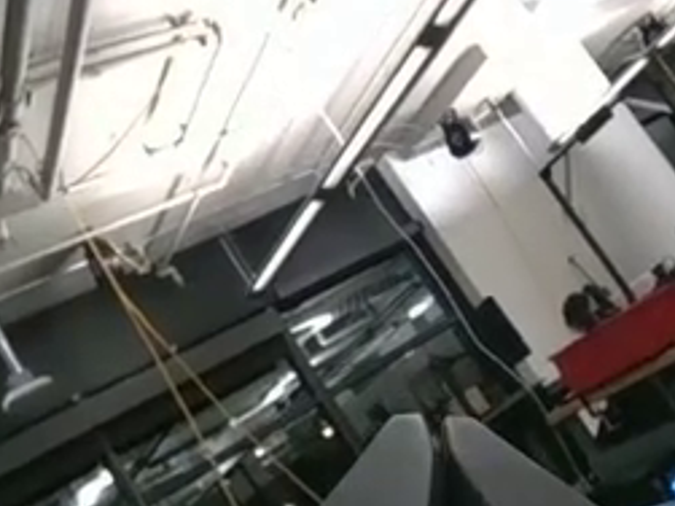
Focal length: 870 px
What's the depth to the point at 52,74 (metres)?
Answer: 3.40
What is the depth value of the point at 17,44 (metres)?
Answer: 3.06
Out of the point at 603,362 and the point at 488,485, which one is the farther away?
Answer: point at 603,362
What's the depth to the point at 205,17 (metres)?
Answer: 3.57
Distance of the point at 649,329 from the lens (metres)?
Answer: 3.37
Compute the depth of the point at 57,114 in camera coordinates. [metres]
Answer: 3.53
